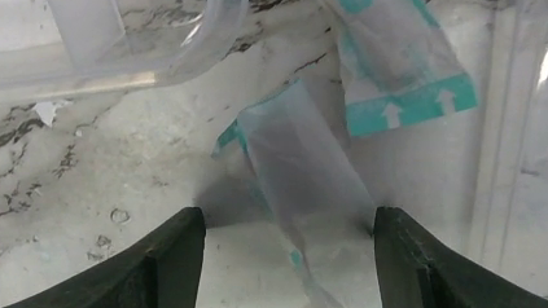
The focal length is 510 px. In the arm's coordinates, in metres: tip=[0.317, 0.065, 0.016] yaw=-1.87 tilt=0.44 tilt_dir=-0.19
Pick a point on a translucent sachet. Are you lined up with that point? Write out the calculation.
Translucent sachet: at (310, 203)
Going straight down, the gripper lands at: (288, 216)
Error right in the image: about 0.006 m
Error up in the image: about 0.005 m
Image right, in the arm's axes = (cos(yaw), sin(yaw)) = (cos(-1.87), sin(-1.87)) = (-0.295, -0.956)
Image up, in the arm's axes = (-sin(yaw), cos(yaw)) = (0.956, -0.295)
Move = error right * image right + error up * image up = 0.006 * (-0.295, -0.956) + 0.005 * (0.956, -0.295) = (0.003, -0.007) m
New position = tip + move = (0.317, 0.065) + (0.003, -0.007) = (0.320, 0.058) m
Length of the move = sqrt(0.003^2 + (-0.007)^2) = 0.008 m
Lined up (within 0.02 m)? 0.008 < 0.02, so yes
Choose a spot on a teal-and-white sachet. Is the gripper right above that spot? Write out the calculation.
Teal-and-white sachet: at (375, 9)
Going straight down, the gripper lands at: (288, 216)
Error right in the image: about 0.021 m
Error up in the image: about 0.062 m
Image right, in the arm's axes = (cos(yaw), sin(yaw)) = (cos(-1.87), sin(-1.87)) = (-0.295, -0.956)
Image up, in the arm's axes = (-sin(yaw), cos(yaw)) = (0.956, -0.295)
Move = error right * image right + error up * image up = 0.021 * (-0.295, -0.956) + 0.062 * (0.956, -0.295) = (0.053, -0.038) m
New position = tip + move = (0.317, 0.065) + (0.053, -0.038) = (0.370, 0.027) m
Length of the move = sqrt(0.053^2 + (-0.038)^2) = 0.065 m
Lined up (within 0.02 m)? 0.065 >= 0.02, so no
